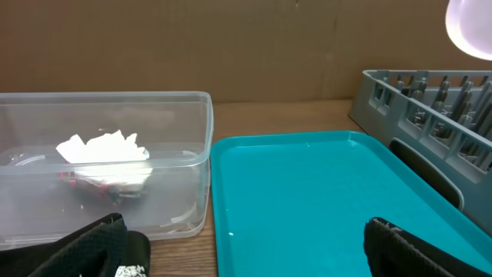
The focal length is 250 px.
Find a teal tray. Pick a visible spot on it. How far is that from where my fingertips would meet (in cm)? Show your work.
Where the fingertips would meet: at (244, 227), depth ≈ 9.5 cm
Teal tray: at (303, 185), depth ≈ 36.2 cm
Ahead = object depth − fingertip depth = 36.2 − 9.5 = 26.7 cm
Right of the fingertips ≈ 8.2 cm
Down from the fingertips ≈ 3.3 cm
Distance = √(ahead² + right² + down²) = √(26.7² + 8.2² + 3.3²) = 28.1 cm
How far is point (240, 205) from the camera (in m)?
0.33
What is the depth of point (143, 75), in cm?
55.6
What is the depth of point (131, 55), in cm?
53.2
